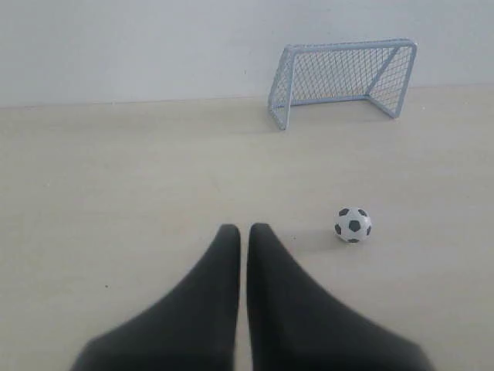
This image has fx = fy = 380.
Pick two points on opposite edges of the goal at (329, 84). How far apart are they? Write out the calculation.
Physical size ≈ 21.2 cm
Opposite edges: (271, 88), (409, 80)
Size in pixels = √((409 - 271)² + (88 - 80)²) = 138 px
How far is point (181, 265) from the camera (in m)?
0.349
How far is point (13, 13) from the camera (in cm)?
54.8
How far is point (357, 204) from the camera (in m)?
0.430
